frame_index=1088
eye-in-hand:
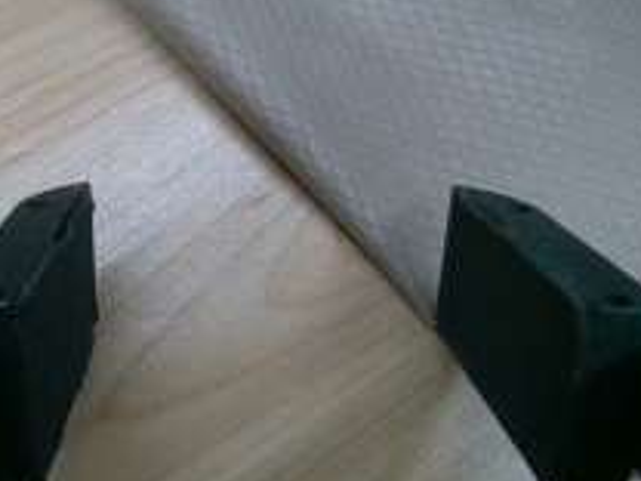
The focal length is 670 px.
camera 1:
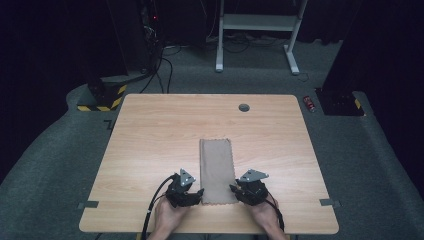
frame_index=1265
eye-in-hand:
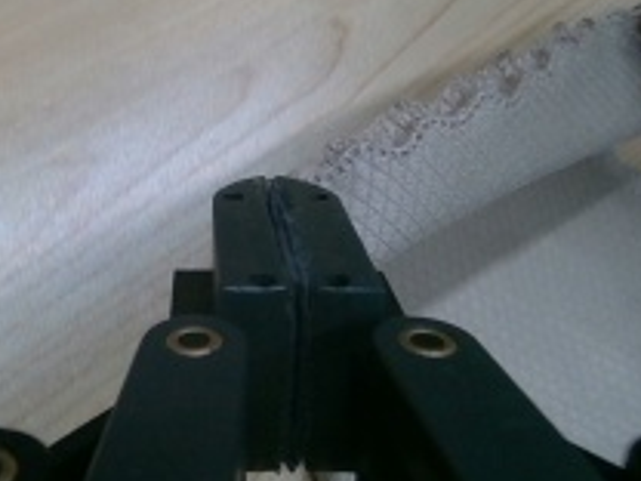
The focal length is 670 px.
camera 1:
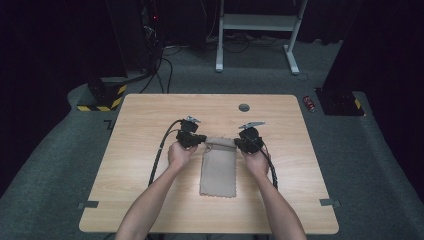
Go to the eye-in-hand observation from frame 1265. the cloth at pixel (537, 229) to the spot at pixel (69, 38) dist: 4.9 in
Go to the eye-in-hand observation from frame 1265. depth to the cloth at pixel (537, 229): 6.9 in
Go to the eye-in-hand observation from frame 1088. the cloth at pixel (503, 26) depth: 5.4 in
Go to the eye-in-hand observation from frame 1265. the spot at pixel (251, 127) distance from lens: 6.2 in
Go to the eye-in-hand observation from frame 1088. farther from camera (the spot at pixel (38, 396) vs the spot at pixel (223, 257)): the spot at pixel (223, 257)
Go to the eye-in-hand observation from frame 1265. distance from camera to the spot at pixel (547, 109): 5.6 in
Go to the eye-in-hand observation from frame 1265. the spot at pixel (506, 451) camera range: 2.3 in
